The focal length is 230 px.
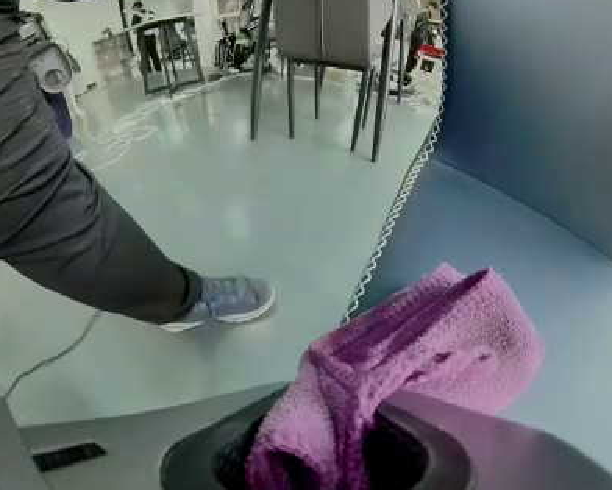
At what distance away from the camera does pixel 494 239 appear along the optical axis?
0.582 ft

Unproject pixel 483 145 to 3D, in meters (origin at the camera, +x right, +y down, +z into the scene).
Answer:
(0.182, -0.107, 0.197)

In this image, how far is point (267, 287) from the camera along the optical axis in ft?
1.937

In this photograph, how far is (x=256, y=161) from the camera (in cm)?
107.0

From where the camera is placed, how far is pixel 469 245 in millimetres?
174

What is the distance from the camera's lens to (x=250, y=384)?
47.2 cm

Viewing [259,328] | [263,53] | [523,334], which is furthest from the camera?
[263,53]

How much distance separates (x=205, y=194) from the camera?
0.916m

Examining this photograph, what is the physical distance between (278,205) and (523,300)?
0.795m

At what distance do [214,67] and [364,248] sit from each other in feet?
11.625

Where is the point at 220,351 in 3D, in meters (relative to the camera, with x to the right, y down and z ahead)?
(-0.209, 0.256, 0.520)

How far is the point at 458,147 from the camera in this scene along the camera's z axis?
0.215m

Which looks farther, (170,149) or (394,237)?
(170,149)

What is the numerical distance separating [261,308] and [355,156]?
0.871 metres

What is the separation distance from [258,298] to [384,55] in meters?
1.031

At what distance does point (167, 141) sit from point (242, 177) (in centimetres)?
74.4

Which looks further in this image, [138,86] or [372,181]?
[138,86]

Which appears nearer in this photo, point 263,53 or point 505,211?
point 505,211

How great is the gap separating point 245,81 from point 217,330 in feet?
8.414

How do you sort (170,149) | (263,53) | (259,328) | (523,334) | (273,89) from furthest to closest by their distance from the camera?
1. (273,89)
2. (170,149)
3. (263,53)
4. (259,328)
5. (523,334)

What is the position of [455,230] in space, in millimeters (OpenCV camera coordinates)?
(131, -15, 184)

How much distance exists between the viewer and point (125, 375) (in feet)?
1.535

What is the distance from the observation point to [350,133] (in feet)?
4.194
